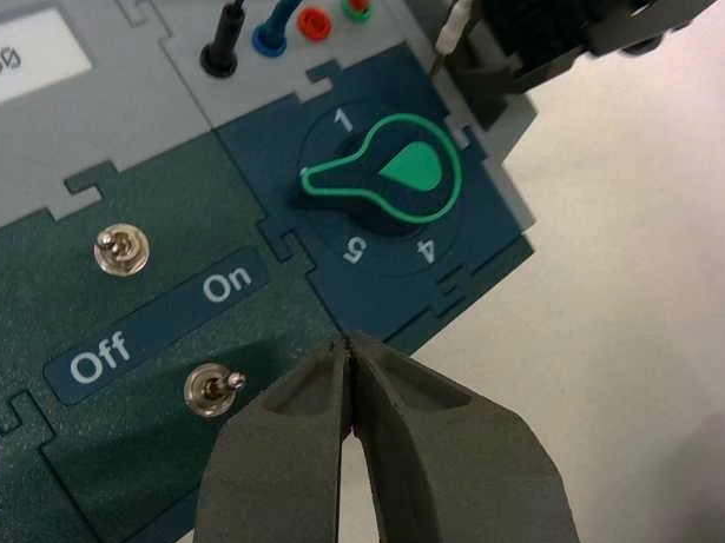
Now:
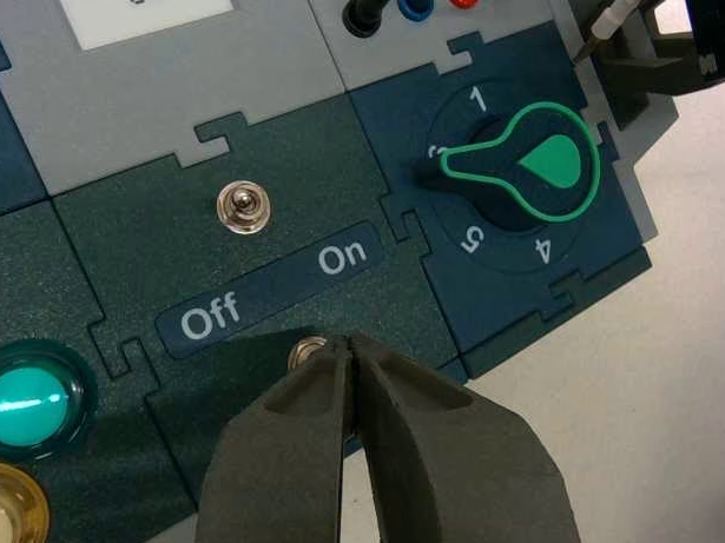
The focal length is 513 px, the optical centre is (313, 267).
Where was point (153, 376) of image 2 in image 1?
[46, 425]
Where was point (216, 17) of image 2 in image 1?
[75, 76]
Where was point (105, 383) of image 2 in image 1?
out of view
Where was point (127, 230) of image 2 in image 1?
[5, 287]
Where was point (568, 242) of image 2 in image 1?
[450, 240]
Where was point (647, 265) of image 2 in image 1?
[530, 251]
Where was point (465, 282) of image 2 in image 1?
[353, 291]
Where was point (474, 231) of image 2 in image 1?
[355, 242]
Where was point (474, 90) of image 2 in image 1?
[338, 112]
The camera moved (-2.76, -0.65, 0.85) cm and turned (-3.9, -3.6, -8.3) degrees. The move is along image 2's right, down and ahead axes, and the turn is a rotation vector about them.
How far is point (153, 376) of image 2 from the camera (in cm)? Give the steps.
In image 1: (46, 425)
Lens distortion: small
With the camera's turn undone = (46, 425) rotated by (3.9, 3.6, 8.3) degrees = (73, 348)
Disparity in x = 73 - 153 = -80 px
Pixels from centre = 73 - 313 = -240 px
Depth = (focal length * move right - pixels from centre * move ahead) / disparity = (513 * (-2.76) - (-240) * 0.85) / (-80) = (-1415.88 - (-204)) / (-80) = -1211.88 / (-80) = 15.1 cm
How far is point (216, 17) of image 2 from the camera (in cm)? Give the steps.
In image 1: (75, 76)
Lens distortion: small
With the camera's turn undone = (75, 76) rotated by (3.9, 3.6, 8.3) degrees = (139, 10)
Disparity in x = 139 - 216 = -77 px
Pixels from centre = 139 - 313 = -174 px
Depth = (focal length * move right - pixels from centre * move ahead) / disparity = (513 * (-2.76) - (-174) * 0.85) / (-77) = (-1415.88 - (-147.9)) / (-77) = -1267.98 / (-77) = 16.5 cm
